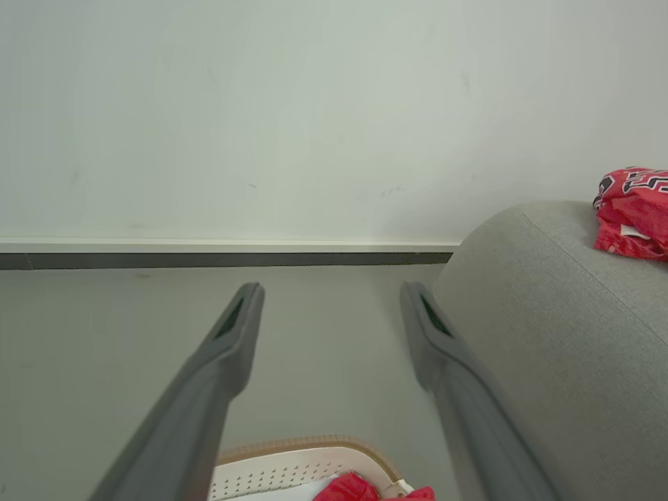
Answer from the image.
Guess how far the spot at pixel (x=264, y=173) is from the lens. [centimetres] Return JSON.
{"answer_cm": 61.5}
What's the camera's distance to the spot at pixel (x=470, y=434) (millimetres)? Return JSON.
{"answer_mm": 62}
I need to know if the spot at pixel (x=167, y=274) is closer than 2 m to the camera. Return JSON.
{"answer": true}
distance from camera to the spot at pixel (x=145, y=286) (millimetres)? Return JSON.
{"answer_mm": 634}
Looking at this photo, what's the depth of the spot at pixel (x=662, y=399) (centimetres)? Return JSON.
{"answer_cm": 32.8}
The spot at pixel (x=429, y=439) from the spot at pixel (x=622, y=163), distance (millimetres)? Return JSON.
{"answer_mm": 859}
